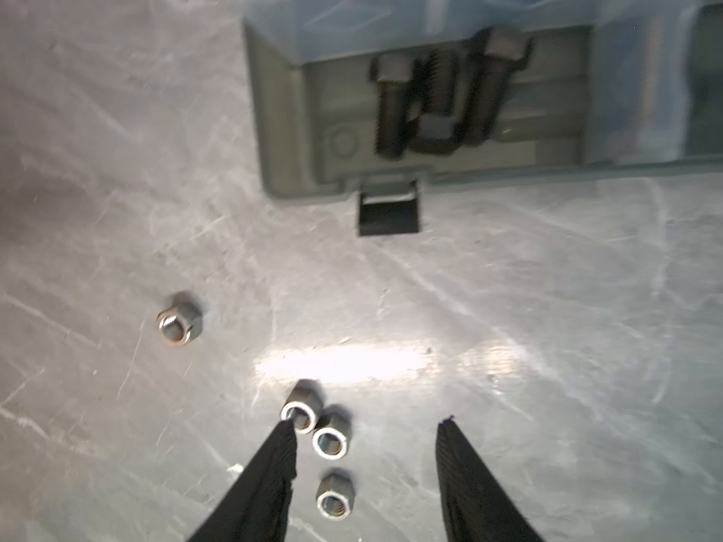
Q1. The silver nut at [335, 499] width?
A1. 2.6 cm

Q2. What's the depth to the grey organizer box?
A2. 10.3 cm

